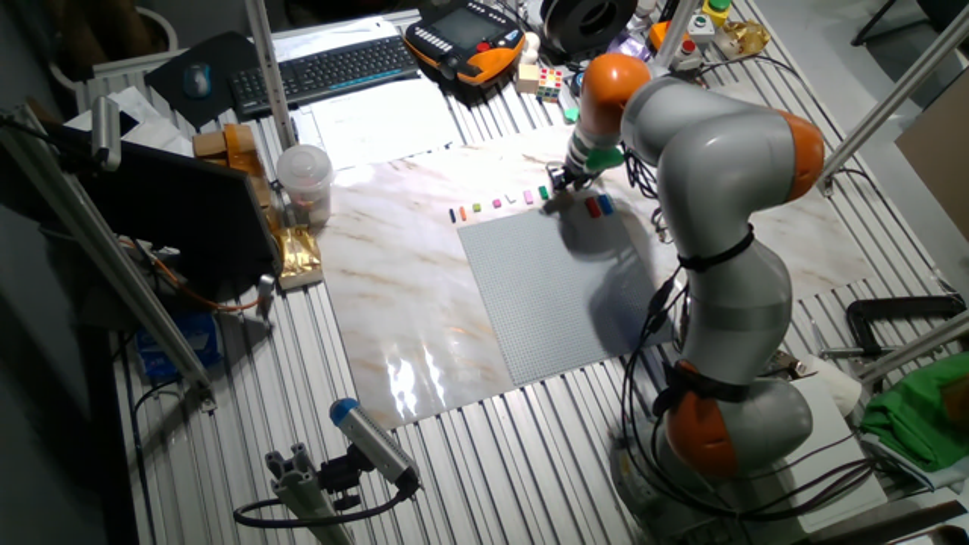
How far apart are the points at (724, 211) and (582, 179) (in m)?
0.71
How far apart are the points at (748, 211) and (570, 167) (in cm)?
61.5
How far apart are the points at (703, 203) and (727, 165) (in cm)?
5.4
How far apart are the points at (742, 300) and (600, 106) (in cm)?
46.1
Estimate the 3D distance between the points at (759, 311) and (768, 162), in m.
0.20
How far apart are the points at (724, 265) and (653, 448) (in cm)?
41.5
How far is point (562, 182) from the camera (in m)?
1.54
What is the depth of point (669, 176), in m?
0.88
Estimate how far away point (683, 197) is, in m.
0.87
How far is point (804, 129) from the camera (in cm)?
87.5
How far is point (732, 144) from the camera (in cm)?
85.1
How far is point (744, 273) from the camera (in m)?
0.90
